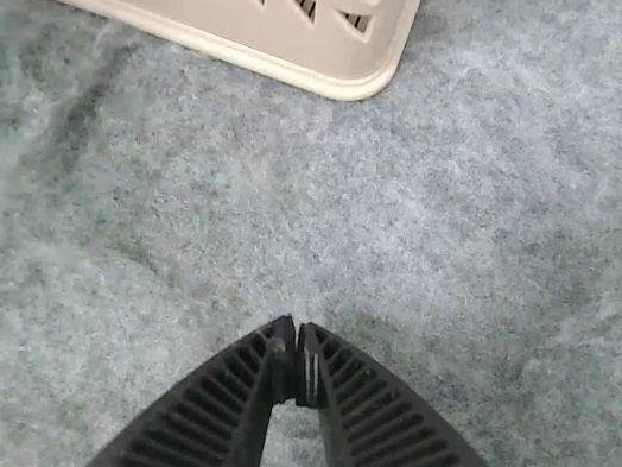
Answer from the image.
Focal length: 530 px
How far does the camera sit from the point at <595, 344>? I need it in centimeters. 15.9
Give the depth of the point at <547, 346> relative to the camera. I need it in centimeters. 15.9
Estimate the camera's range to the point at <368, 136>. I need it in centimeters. 18.1
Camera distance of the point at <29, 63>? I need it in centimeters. 18.2
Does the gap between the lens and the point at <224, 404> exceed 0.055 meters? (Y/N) Y.
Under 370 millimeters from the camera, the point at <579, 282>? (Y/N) Y.
